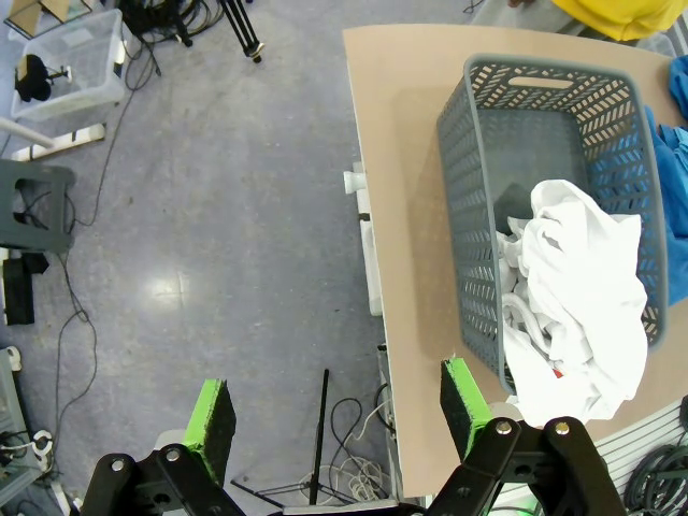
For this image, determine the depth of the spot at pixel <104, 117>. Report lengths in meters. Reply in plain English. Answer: The camera is separated from the spot at pixel <104, 117> by 1.264 m.
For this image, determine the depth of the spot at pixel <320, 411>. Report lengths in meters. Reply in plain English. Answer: The camera is separated from the spot at pixel <320, 411> by 1.215 m.
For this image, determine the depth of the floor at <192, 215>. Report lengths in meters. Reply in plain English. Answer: The camera is separated from the floor at <192, 215> by 1.284 m.
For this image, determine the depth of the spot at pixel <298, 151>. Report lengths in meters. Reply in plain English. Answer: The camera is separated from the spot at pixel <298, 151> by 1.289 m.
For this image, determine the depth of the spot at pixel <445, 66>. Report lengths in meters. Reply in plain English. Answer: The camera is separated from the spot at pixel <445, 66> by 0.424 m.
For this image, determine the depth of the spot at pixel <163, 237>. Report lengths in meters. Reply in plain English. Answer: The camera is separated from the spot at pixel <163, 237> by 1.283 m.
